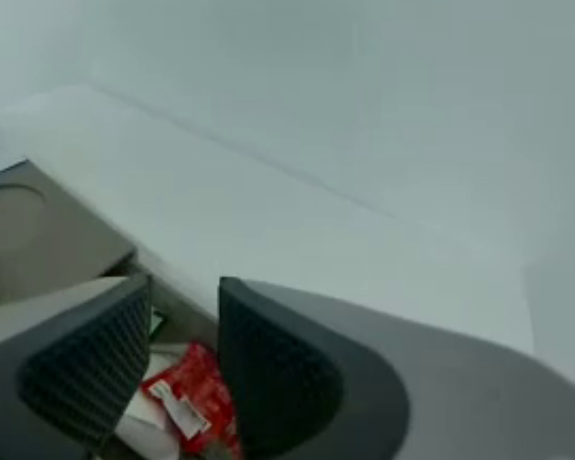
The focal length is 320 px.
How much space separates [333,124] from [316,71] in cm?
6.8

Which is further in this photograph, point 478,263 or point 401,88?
point 478,263

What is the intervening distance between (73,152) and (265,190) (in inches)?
10.31

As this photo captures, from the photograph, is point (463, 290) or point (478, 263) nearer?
point (463, 290)

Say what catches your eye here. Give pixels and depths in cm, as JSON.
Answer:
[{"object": "red packet", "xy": [194, 397], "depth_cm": 20.9}]

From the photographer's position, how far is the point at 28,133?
0.355m

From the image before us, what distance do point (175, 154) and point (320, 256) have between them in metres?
0.233

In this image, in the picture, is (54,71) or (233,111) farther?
(54,71)

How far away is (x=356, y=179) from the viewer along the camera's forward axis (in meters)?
0.418

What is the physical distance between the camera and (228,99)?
1.369 ft

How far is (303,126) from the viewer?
402mm

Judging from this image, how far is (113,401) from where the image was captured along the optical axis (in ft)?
0.297

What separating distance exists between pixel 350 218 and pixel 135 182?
26.4cm

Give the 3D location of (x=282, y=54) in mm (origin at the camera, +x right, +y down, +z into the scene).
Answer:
(2, -208, 354)

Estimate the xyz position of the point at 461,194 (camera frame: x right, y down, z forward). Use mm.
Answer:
(203, -31, 380)

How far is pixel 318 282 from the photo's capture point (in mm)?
326

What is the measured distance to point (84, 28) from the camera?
17.13 inches

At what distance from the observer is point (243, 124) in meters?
0.432
